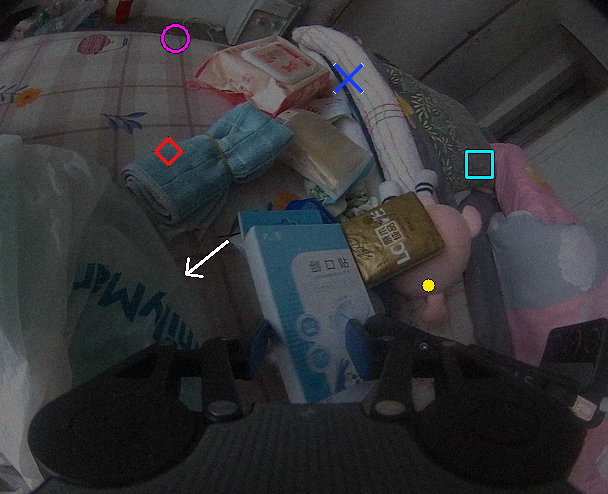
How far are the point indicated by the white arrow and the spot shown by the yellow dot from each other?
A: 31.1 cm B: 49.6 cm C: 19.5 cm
C: 19.5 cm
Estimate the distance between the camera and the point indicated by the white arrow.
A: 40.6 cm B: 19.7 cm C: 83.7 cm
B: 19.7 cm
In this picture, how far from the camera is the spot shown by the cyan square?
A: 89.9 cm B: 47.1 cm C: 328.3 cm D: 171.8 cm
B: 47.1 cm
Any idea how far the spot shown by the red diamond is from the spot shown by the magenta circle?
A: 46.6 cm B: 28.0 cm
B: 28.0 cm
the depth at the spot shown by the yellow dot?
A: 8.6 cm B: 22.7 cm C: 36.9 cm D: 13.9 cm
B: 22.7 cm
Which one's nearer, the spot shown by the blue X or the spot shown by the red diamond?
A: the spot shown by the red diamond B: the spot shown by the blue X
A: the spot shown by the red diamond
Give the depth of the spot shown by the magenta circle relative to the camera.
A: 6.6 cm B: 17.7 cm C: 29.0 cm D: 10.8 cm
C: 29.0 cm
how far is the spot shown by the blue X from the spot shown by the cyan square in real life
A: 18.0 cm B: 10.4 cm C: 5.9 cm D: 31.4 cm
D: 31.4 cm
